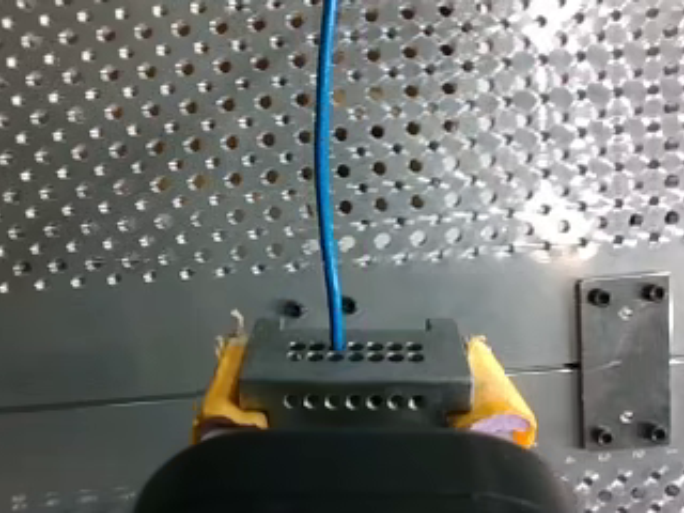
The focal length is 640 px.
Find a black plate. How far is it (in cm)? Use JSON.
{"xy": [625, 358], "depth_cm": 36.2}
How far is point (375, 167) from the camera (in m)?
0.356
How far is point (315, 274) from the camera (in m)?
0.359
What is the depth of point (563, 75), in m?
0.348
